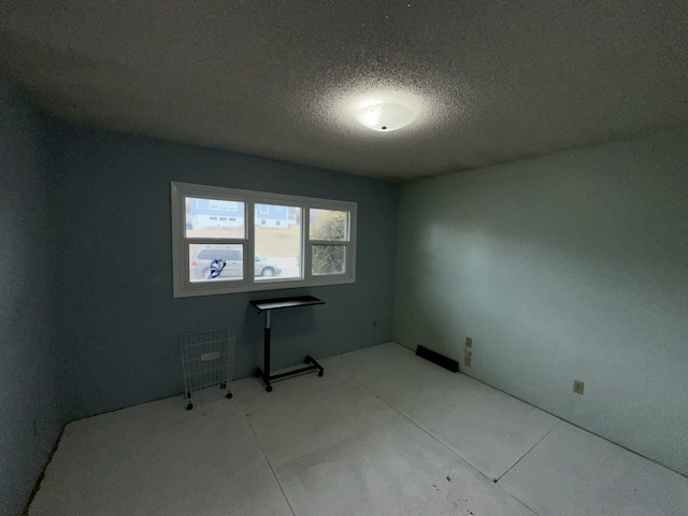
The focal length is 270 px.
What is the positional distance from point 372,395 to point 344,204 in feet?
7.42

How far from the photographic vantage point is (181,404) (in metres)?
2.48

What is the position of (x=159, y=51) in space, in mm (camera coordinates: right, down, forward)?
(-841, -944, 1220)

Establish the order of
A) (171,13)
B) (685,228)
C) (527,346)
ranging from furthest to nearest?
(527,346), (685,228), (171,13)

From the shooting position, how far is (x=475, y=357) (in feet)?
10.1

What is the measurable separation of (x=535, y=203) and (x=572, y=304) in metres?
0.98

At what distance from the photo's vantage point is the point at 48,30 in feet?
3.64

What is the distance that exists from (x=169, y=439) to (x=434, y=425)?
2.14m

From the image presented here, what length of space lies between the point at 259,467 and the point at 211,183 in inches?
95.4

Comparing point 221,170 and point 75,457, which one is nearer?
point 75,457

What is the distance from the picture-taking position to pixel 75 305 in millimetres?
2186

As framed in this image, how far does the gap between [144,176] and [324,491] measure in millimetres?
2803

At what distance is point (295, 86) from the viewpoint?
1487 millimetres

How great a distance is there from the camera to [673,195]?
188 cm

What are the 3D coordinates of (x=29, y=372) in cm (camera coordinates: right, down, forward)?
(-196, 72, 167)

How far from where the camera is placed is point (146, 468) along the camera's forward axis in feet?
5.89

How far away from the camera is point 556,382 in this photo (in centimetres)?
246

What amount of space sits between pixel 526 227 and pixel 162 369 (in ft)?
12.4

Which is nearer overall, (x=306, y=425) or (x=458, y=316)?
(x=306, y=425)

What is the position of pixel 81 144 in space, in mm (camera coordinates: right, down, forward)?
(-2092, -903, 2129)

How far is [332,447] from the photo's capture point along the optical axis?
2021 millimetres

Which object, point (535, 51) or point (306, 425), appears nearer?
point (535, 51)

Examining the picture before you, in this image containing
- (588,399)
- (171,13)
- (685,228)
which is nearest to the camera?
(171,13)
